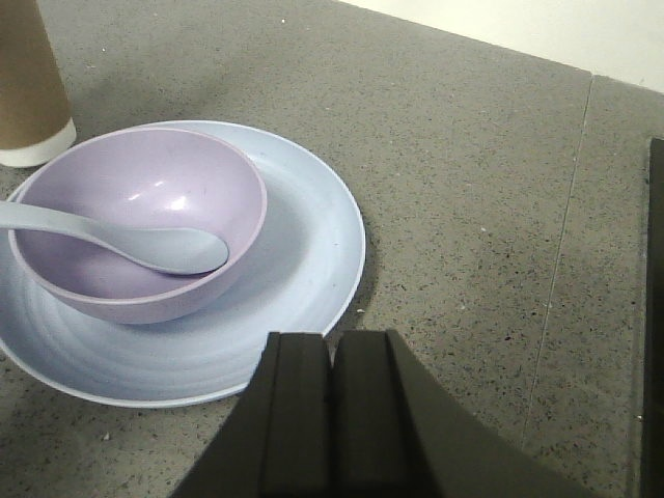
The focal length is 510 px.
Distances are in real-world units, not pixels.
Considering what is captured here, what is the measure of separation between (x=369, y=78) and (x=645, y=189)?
0.261 meters

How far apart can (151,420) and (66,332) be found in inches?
2.72

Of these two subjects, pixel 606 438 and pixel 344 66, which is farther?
pixel 344 66

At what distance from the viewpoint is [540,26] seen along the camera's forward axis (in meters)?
0.550

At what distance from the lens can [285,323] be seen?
0.297 metres

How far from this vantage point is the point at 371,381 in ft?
0.309

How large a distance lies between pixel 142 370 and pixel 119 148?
0.140 metres

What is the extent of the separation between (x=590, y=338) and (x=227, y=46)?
42.1cm

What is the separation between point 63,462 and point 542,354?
0.867 ft

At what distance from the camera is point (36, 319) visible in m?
0.283

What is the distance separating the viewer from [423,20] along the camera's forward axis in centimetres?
59.6

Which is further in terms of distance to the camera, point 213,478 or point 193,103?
point 193,103

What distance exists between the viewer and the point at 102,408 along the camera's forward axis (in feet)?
0.873

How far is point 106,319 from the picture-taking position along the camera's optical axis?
25.8cm

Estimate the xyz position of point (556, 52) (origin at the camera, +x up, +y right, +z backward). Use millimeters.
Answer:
(194, 242, -560)

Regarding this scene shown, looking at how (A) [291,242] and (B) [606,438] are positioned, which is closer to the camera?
(B) [606,438]

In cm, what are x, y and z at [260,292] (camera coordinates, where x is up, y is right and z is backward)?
(-3.6, -4.3, -31.3)

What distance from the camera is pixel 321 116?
456mm

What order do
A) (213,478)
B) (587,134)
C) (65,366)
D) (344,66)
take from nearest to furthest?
(213,478)
(65,366)
(587,134)
(344,66)

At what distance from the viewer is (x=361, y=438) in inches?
3.14

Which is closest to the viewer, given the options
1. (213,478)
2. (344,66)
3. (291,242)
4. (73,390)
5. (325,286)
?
(213,478)

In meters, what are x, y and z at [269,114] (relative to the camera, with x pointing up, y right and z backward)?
(0.103, -0.055, -0.452)

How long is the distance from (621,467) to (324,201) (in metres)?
0.231
